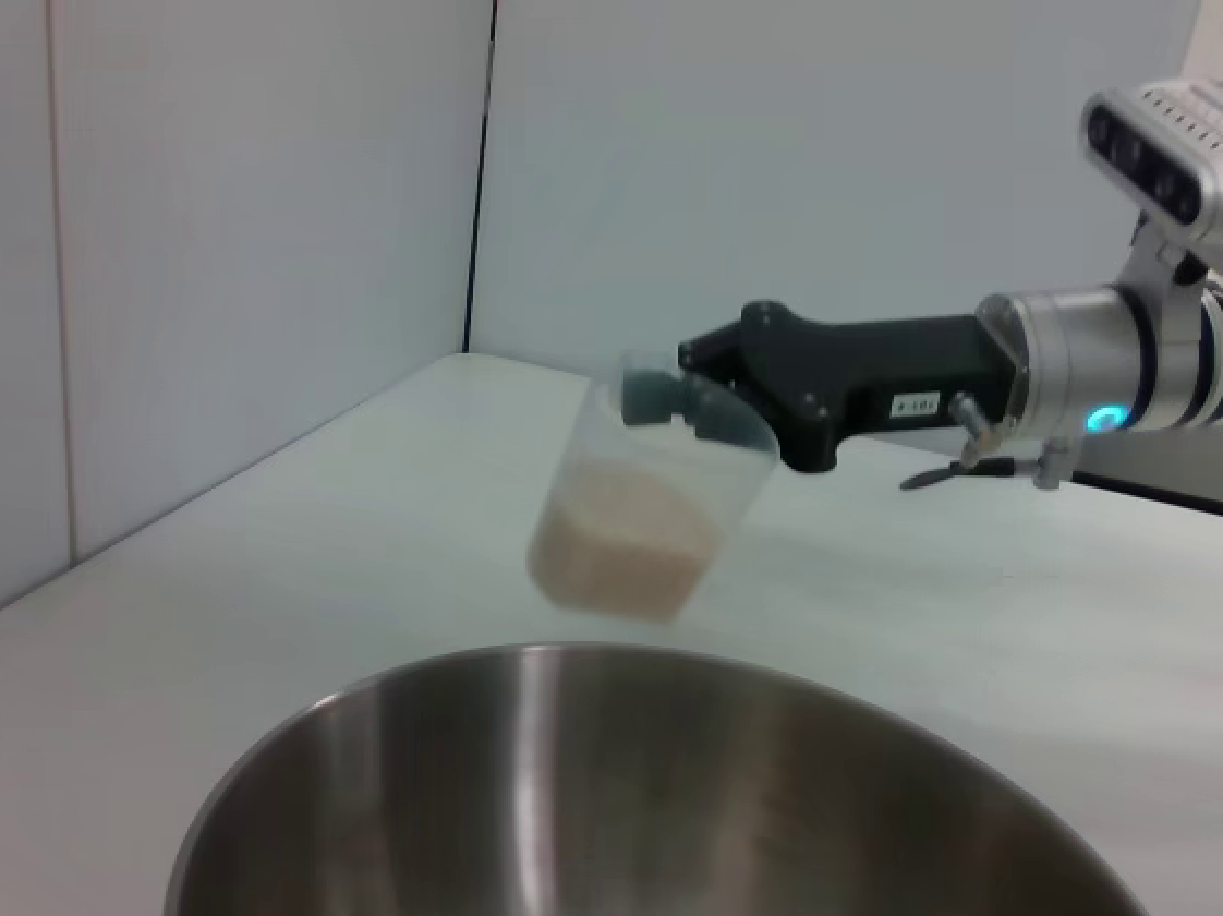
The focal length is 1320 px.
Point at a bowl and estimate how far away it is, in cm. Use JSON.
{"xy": [591, 845], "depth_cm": 39.1}
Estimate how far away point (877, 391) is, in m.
0.488
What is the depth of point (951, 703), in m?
0.556
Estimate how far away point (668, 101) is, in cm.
82.3
